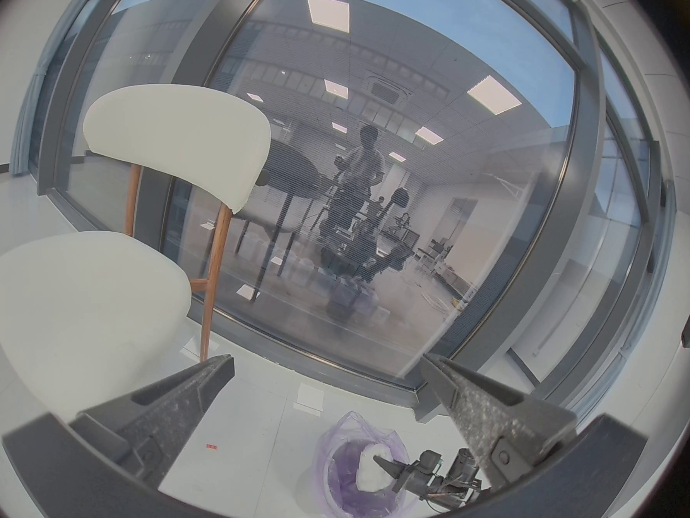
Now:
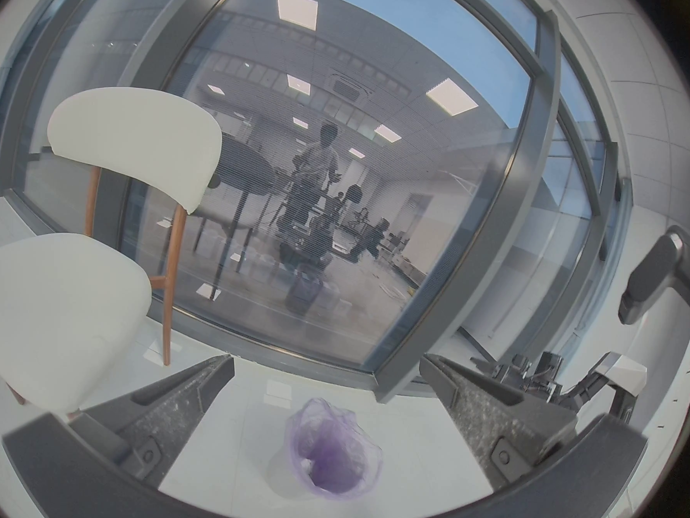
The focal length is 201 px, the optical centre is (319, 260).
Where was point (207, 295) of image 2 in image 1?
[248, 297]
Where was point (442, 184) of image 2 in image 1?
[488, 187]
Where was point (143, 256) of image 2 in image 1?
[186, 256]
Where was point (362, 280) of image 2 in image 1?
[402, 288]
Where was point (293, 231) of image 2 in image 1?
[335, 236]
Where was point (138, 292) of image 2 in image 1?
[176, 294]
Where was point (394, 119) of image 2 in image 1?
[434, 121]
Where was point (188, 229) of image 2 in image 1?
[231, 230]
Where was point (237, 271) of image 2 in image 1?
[278, 274]
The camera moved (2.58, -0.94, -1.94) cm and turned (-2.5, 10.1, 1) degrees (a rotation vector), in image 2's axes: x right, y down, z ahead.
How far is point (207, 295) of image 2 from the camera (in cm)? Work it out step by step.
In image 1: (248, 297)
Lens distortion: too large to triangulate
Depth ≈ 79.1 cm
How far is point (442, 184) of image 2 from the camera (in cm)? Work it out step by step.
In image 1: (488, 187)
Lens distortion: too large to triangulate
Depth ≈ 70.5 cm
